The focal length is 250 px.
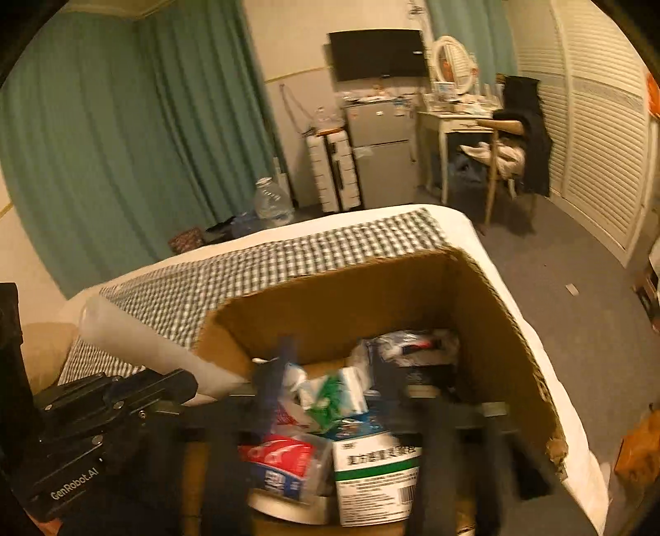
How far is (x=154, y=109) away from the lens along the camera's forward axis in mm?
1357

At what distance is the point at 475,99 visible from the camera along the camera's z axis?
140.5 cm

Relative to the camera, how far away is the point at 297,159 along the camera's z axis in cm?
189.5

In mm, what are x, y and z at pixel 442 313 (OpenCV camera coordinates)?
(128, 42, 268)

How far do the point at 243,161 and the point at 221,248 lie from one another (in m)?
1.651

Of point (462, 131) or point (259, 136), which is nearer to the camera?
point (462, 131)

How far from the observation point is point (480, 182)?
1233 mm

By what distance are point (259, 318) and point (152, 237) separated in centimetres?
161.3

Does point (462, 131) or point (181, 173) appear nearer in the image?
point (462, 131)

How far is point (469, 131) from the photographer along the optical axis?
132.9 cm

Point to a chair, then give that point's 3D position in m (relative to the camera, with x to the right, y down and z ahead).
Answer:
(495, 139), at (0.886, -0.734, 1.004)

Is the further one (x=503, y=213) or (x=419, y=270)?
(x=503, y=213)

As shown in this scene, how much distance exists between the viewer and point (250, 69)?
140.3 centimetres

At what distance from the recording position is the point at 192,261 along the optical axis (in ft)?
1.924

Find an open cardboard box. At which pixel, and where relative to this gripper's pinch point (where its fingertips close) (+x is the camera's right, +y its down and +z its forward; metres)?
(330,305), offset (-0.001, -0.009, 0.121)

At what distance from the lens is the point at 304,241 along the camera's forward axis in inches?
21.04

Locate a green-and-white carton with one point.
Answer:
[375,473]

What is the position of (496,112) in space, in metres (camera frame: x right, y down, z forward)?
(0.950, -0.936, 0.988)

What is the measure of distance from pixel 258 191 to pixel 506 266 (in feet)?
5.214

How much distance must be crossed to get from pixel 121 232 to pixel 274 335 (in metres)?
1.471
